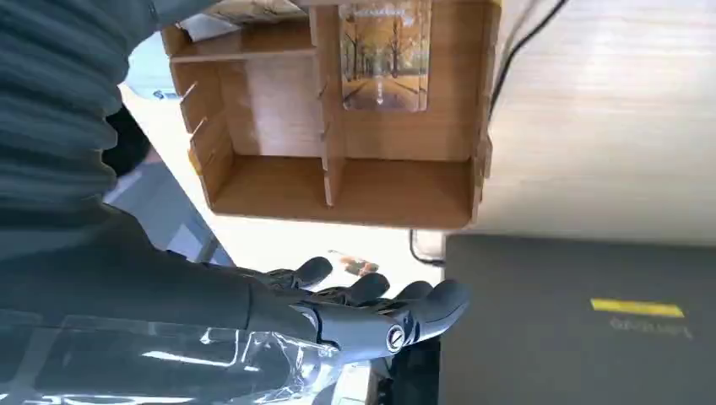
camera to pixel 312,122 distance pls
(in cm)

28.7 centimeters

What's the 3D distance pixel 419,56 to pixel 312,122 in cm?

9.5 centimeters

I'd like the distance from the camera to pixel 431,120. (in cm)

26.9 centimeters

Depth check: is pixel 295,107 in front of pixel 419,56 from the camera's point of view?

no

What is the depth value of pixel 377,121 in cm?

27.6 centimeters

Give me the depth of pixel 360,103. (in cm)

26.8 centimeters

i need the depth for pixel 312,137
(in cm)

29.6 centimeters

